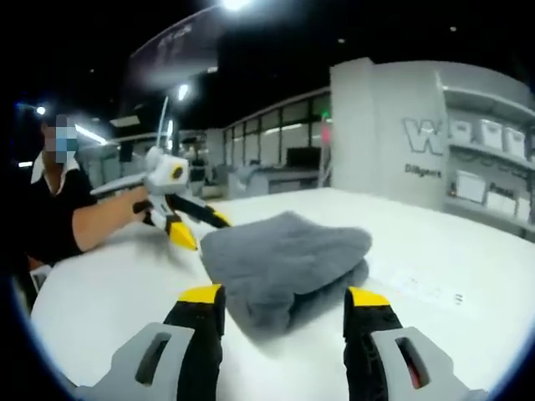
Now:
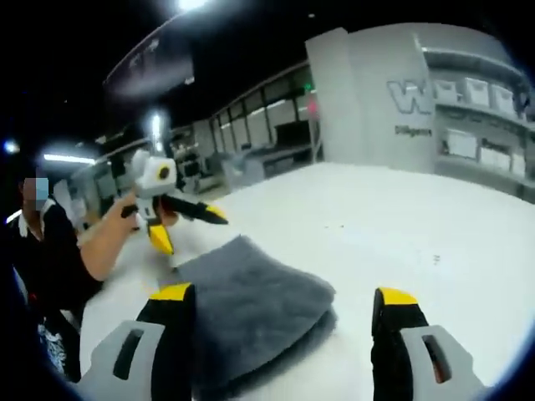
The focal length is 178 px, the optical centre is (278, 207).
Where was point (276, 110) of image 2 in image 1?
[290, 133]
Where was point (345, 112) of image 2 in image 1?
[359, 143]
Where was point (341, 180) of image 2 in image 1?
[349, 205]
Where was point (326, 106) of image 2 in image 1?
[341, 135]
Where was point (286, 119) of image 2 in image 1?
[298, 143]
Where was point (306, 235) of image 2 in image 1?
hidden
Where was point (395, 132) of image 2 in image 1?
[405, 170]
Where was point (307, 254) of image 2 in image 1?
hidden
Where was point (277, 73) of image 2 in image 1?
[298, 96]
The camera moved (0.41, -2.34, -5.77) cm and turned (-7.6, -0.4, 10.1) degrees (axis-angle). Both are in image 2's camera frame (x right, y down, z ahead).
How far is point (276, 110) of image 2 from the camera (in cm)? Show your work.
In image 1: (290, 133)
Lens distortion: too large to triangulate
Depth by eye ≈ 369.7 cm
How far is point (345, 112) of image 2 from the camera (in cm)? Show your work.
In image 1: (359, 143)
Lens distortion: too large to triangulate
Depth by eye ≈ 204.3 cm
